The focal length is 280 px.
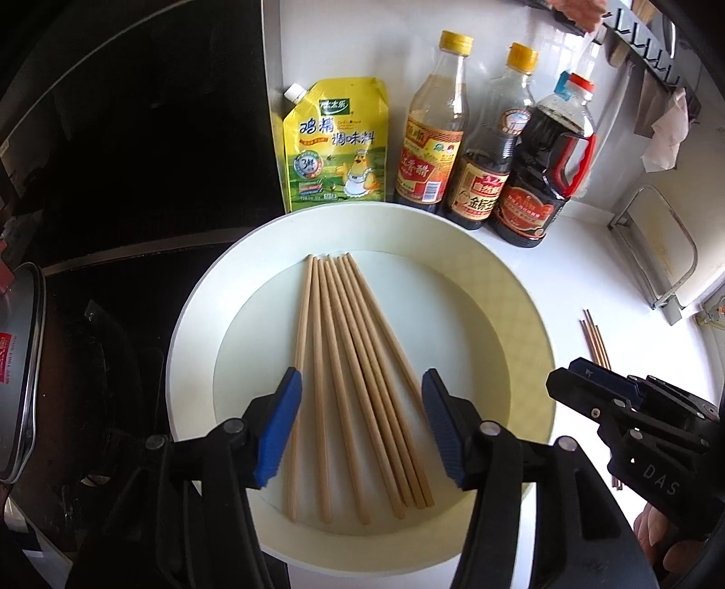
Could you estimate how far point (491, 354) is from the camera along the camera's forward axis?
238 millimetres

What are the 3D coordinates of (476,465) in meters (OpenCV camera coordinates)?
(0.032, 0.045, 0.063)

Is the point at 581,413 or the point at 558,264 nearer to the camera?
the point at 581,413

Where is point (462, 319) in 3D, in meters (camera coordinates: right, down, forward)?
(0.096, 0.015, 0.255)

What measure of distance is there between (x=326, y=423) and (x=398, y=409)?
57mm

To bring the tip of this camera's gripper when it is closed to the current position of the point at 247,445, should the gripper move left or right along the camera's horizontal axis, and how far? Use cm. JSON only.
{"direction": "left", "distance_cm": 3.4}

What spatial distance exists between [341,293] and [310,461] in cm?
14.7

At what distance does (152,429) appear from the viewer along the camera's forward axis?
192 mm

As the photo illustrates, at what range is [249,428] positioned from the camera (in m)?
0.075

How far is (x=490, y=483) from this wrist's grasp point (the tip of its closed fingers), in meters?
0.086

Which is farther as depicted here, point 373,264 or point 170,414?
point 373,264

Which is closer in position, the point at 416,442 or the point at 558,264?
the point at 416,442

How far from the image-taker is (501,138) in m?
0.240

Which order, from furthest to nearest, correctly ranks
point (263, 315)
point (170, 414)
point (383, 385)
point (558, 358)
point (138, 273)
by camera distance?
1. point (138, 273)
2. point (558, 358)
3. point (263, 315)
4. point (383, 385)
5. point (170, 414)

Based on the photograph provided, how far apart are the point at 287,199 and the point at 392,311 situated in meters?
0.196

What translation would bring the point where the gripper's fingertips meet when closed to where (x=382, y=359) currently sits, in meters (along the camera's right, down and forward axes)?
(0.017, 0.011, 0.095)

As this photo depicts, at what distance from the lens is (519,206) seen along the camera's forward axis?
0.304 metres

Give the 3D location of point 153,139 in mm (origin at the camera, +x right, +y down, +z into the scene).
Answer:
(-216, -170, 188)

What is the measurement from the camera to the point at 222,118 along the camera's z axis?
195mm

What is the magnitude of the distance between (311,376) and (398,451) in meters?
0.091

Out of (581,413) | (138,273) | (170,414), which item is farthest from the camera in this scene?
(138,273)

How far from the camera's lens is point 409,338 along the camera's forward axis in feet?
0.795

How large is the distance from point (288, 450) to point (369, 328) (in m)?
0.122

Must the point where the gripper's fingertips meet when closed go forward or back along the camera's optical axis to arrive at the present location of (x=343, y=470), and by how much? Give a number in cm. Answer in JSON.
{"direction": "forward", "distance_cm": 5.0}

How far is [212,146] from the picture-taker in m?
0.217

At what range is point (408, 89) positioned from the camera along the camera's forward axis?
0.255m

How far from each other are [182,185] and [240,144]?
0.297 feet
